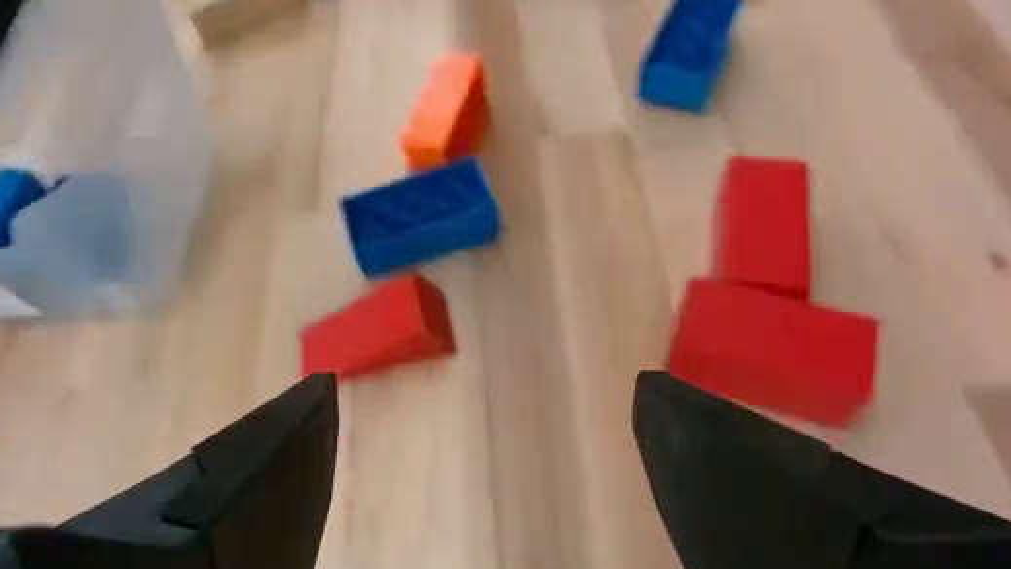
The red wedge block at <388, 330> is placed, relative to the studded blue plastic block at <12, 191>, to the right in this shot.
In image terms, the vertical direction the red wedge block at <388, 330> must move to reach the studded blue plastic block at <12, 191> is up.
